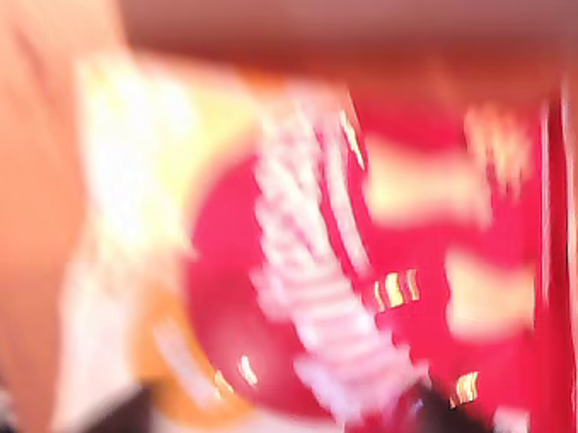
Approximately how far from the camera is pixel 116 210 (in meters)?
0.24

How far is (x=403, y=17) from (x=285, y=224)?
0.257 ft

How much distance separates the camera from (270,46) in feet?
0.89

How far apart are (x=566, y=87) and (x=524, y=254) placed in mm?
84

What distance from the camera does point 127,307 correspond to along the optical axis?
232 mm

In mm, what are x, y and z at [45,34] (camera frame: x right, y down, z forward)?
(-90, -67, 285)

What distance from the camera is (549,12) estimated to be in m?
0.25

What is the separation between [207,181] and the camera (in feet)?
0.78

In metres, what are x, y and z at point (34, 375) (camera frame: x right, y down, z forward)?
(-0.080, 0.050, 0.242)

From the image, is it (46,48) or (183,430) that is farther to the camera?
(46,48)

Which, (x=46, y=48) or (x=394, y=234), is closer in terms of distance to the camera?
(x=394, y=234)

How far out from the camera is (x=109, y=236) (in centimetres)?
23.8

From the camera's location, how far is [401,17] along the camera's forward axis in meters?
0.25

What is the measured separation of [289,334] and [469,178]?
0.244ft

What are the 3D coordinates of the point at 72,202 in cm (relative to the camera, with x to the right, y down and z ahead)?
(-7.4, -0.5, 26.3)

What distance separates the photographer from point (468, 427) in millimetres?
109

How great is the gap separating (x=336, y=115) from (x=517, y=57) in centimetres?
7.9

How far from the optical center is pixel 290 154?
0.786 feet

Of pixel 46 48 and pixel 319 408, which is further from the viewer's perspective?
pixel 46 48

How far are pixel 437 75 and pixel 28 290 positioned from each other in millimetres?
162
